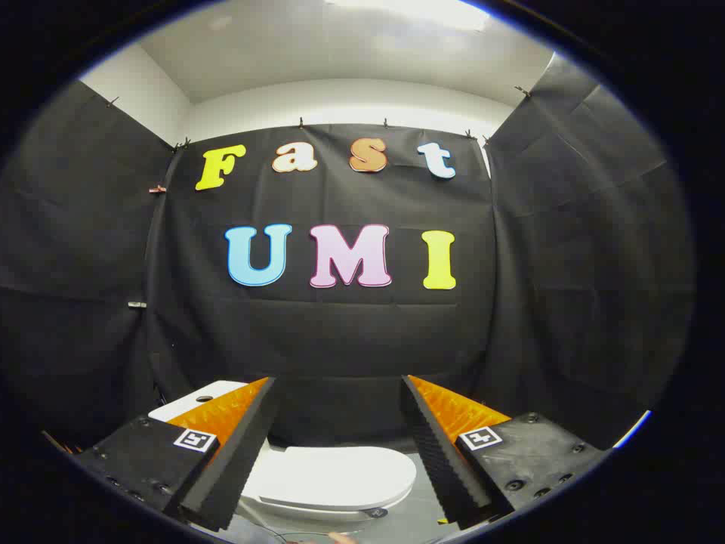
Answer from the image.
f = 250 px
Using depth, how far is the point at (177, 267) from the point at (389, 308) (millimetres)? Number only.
1045
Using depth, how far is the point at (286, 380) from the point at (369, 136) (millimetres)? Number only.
1619
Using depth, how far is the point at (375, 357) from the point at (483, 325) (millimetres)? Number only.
546
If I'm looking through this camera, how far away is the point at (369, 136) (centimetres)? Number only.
134.7
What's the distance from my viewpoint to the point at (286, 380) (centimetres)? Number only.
93.5
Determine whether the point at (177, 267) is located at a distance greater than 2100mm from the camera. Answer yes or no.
no
